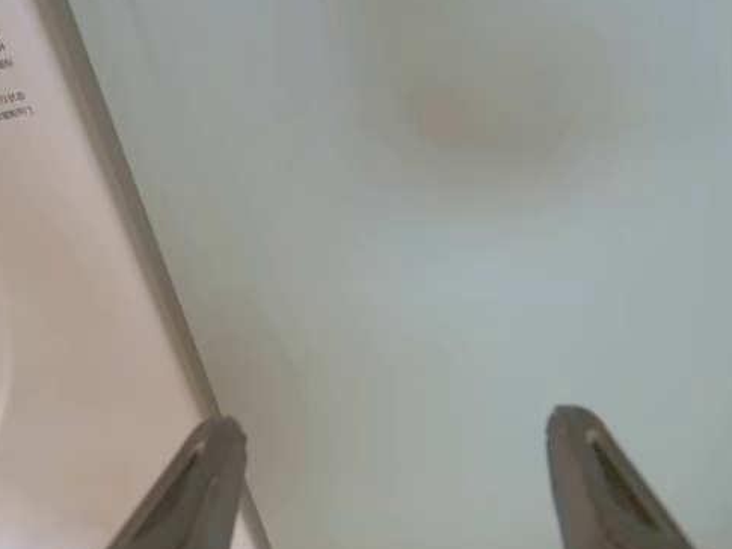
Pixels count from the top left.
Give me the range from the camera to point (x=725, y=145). About 13.7 in.
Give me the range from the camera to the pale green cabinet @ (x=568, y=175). About 14.0 in.
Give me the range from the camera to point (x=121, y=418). About 17.0 in.
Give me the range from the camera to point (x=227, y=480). About 4.0 in.
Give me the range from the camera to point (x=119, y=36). About 12.9 in.
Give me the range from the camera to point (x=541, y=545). About 19.2 in.
